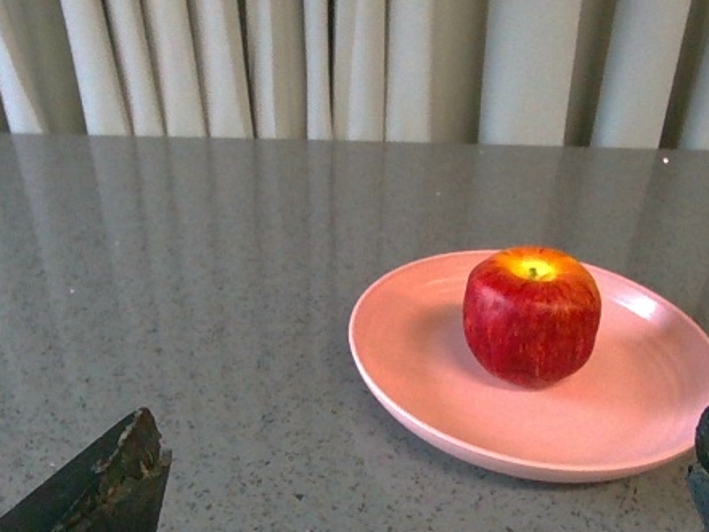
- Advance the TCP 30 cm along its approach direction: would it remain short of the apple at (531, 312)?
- no
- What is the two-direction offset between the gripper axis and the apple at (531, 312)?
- right: 75 mm and down: 98 mm
